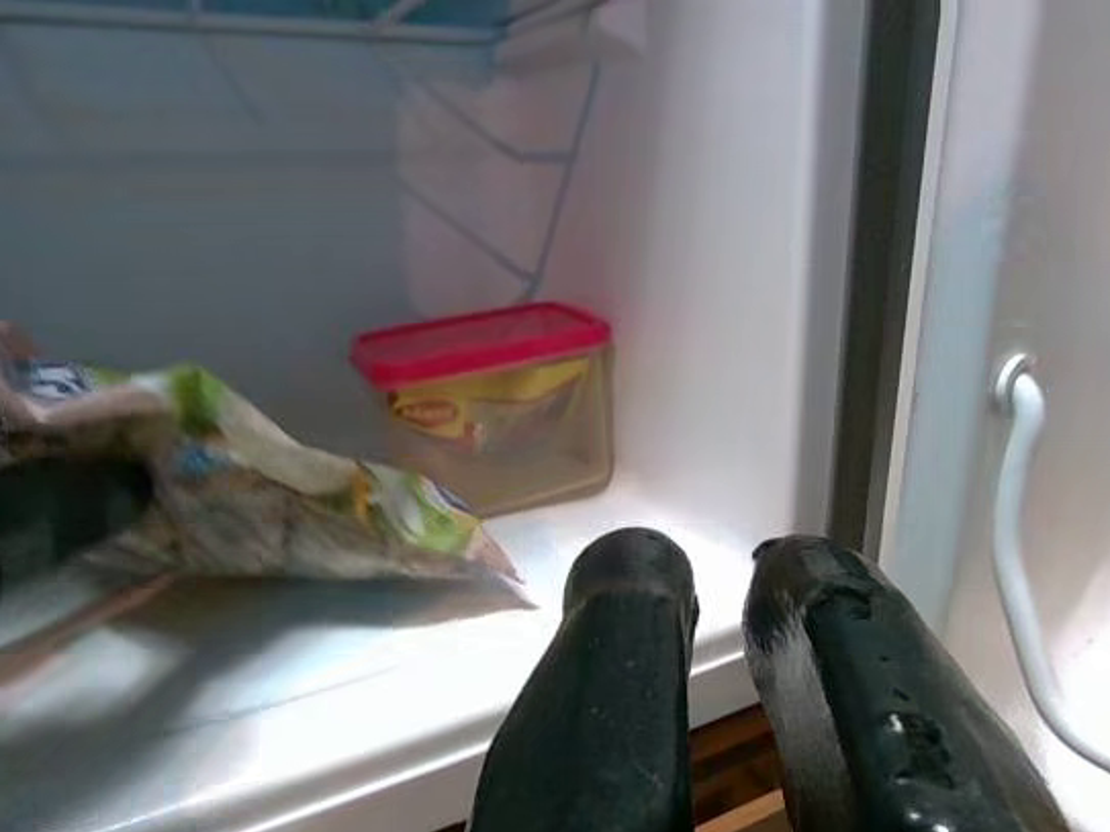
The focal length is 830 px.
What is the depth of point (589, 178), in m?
0.341
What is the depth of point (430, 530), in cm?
25.4
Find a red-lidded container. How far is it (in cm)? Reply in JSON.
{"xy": [497, 393], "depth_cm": 33.9}
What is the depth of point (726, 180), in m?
0.260
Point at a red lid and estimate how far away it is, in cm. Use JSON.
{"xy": [497, 338], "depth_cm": 33.9}
